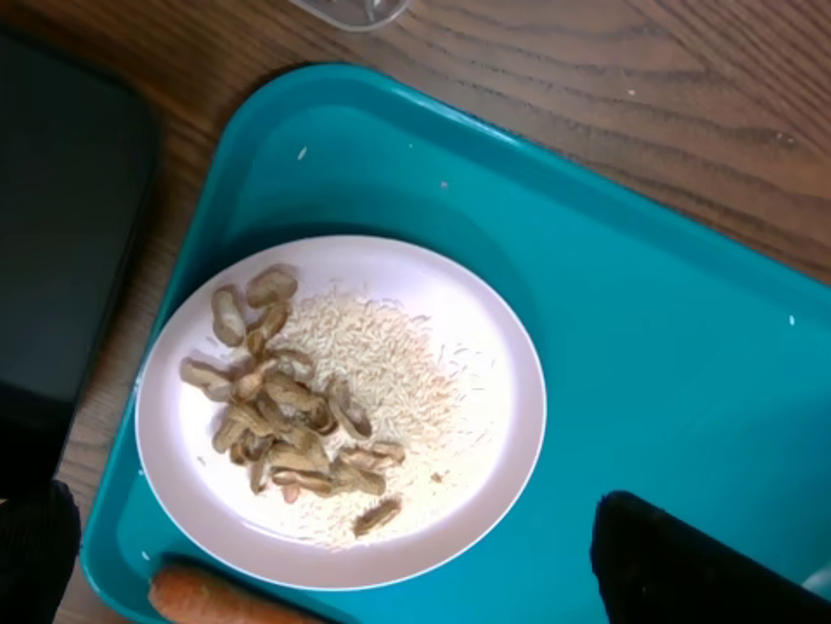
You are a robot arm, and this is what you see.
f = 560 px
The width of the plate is 7.3 inches.
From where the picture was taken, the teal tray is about 10.8 inches away.
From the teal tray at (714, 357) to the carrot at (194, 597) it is 11.4 inches.
